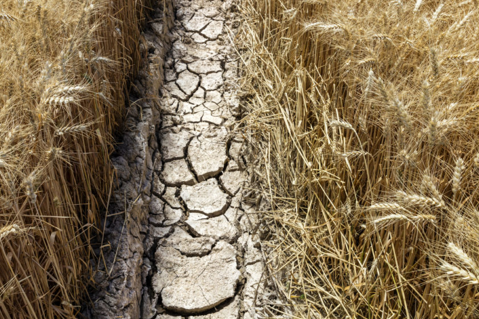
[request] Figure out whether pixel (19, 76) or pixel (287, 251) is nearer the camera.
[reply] pixel (19, 76)
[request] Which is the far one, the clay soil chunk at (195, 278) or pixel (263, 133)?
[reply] pixel (263, 133)
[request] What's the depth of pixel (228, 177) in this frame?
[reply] 1.82 m
